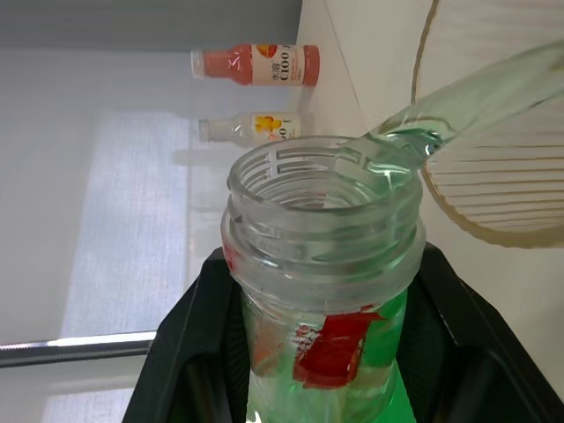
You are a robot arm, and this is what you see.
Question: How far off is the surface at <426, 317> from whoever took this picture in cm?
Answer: around 6.3 centimetres

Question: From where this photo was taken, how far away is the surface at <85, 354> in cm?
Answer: around 71.4 centimetres

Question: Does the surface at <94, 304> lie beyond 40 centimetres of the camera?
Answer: yes

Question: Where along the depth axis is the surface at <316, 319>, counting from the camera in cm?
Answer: around 5.9 centimetres

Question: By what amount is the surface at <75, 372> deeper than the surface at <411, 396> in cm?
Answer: around 63.7 centimetres

